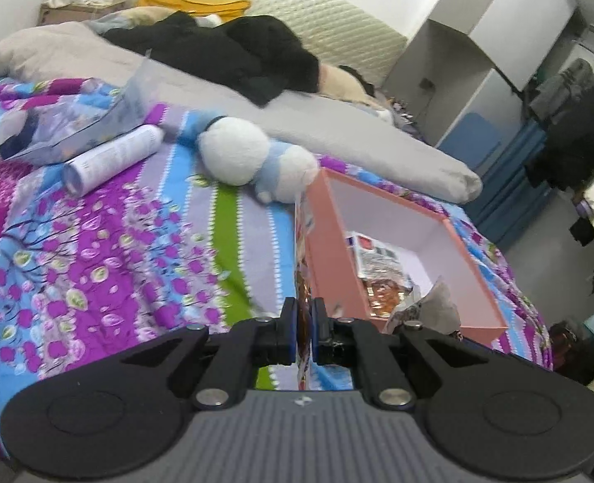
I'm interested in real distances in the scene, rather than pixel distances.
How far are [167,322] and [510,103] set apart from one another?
8.446ft

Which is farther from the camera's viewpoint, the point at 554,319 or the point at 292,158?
the point at 554,319

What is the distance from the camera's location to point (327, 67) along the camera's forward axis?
1.218 meters

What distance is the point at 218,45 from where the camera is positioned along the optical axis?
2.324 feet

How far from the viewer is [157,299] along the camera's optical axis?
32.0 cm

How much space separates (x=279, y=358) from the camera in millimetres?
98

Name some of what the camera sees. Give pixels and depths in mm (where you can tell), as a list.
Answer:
- pink box (329,255): 432 mm
- flat clear snack packet (302,259)
- white tube (115,159): 417 mm
- patterned bedspread (119,263): 344 mm
- clear plastic pouch (68,125)

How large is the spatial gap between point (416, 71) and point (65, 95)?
2.296 metres

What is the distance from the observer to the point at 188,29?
675mm

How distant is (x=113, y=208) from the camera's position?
0.395 m

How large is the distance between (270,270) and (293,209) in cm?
16.7

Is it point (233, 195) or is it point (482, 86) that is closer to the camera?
point (233, 195)

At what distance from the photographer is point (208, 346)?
0.295 feet

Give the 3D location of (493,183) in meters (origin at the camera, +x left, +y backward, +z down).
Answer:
(-1.718, -2.283, -0.494)

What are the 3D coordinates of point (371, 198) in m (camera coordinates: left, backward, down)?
(-0.145, -0.592, -0.083)

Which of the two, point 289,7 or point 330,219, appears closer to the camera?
point 330,219

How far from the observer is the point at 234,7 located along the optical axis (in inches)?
52.73

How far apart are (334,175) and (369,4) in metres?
1.858
